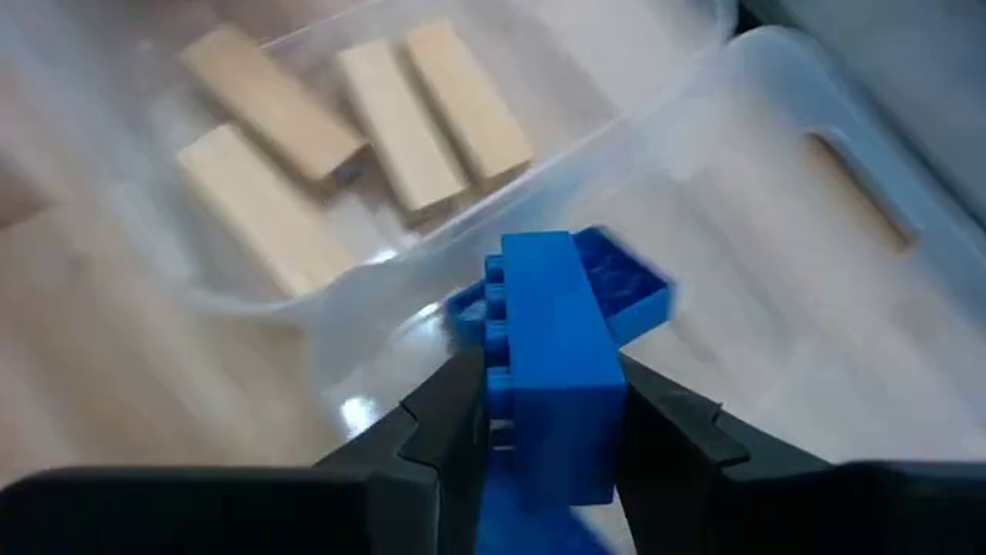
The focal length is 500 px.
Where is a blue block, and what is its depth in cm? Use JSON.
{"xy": [552, 346], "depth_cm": 9.1}
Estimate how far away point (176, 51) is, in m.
0.211
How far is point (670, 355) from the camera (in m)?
0.220
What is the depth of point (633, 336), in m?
0.185
